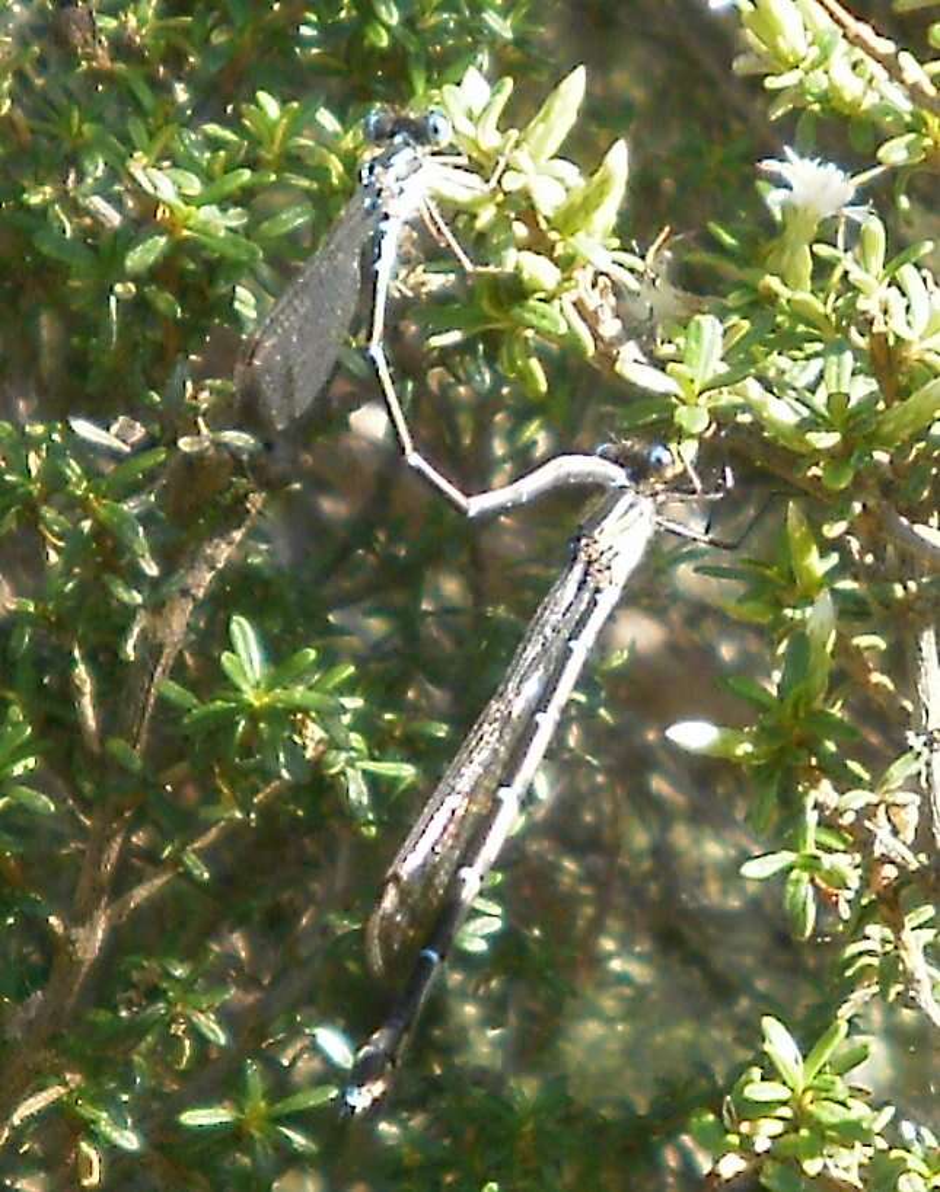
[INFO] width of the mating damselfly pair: 2.5cm
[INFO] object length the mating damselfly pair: 5.7cm
